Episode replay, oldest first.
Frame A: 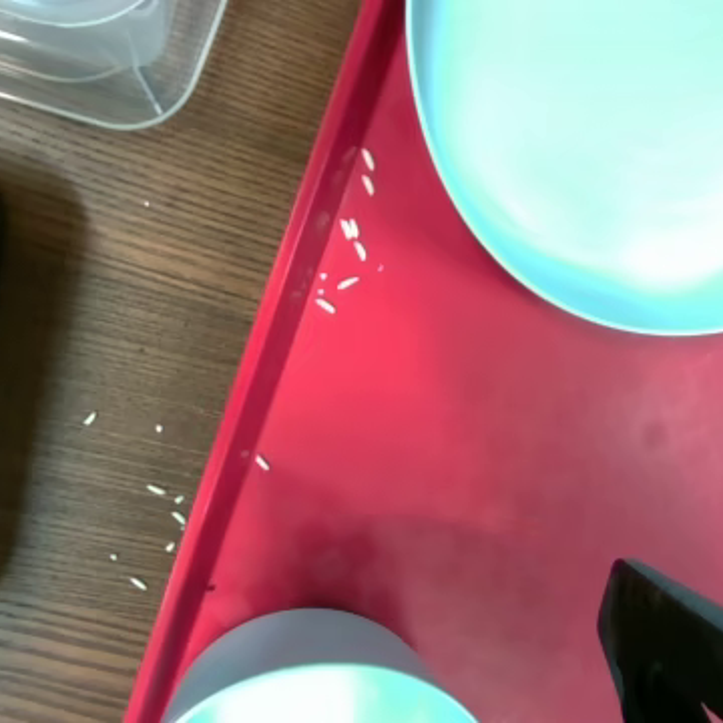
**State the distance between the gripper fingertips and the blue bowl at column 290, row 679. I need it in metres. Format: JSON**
{"answer_m": 0.105}

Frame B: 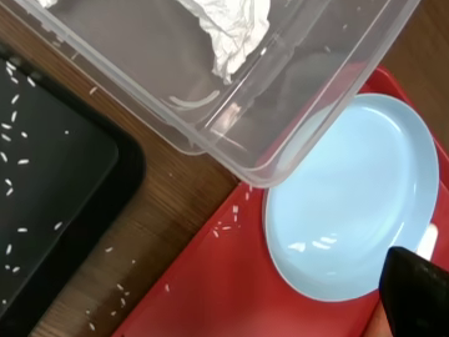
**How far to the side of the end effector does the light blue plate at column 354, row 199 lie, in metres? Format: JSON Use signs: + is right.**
{"right_m": 0.151}

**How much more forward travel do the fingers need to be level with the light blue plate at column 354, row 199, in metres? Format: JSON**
{"answer_m": 0.228}

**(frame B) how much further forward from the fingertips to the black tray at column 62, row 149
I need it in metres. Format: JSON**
{"answer_m": 0.168}

